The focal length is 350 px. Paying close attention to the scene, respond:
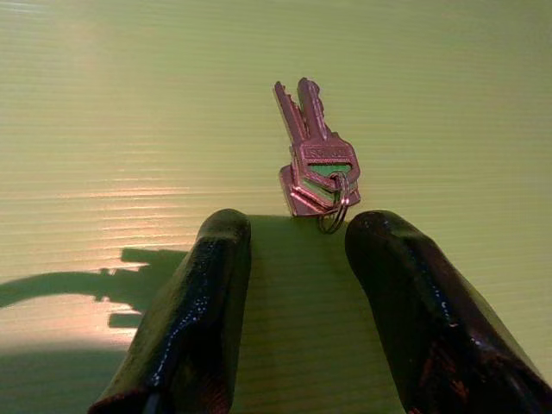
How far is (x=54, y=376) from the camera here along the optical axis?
3.30 inches

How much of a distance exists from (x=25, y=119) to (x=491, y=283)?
0.504 feet

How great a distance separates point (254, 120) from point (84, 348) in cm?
8.2

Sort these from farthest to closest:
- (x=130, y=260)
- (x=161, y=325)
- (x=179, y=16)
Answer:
(x=179, y=16)
(x=130, y=260)
(x=161, y=325)

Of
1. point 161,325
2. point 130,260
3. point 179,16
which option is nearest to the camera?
point 161,325

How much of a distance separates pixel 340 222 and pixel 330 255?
0.01 m

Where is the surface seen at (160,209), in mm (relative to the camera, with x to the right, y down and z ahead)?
(-33, 1, 102)

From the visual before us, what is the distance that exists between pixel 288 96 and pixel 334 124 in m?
0.02

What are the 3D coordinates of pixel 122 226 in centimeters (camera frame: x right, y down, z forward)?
(-4.3, 0.6, 9.9)

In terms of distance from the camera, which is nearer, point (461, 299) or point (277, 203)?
point (461, 299)

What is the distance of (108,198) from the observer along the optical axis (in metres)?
0.10

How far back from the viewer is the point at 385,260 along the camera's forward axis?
0.08 meters

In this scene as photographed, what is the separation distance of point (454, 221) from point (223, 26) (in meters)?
0.11

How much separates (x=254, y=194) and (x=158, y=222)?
0.03 metres

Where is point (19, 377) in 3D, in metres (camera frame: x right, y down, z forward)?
(-0.060, 0.041, 0.082)

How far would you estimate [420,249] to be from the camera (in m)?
0.07

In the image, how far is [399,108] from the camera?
5.13 inches

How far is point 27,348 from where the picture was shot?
0.08m

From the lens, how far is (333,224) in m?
0.11

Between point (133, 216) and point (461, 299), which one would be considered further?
point (133, 216)

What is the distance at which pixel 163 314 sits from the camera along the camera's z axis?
61mm

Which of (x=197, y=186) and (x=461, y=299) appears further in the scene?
(x=197, y=186)

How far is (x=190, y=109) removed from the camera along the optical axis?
0.11m
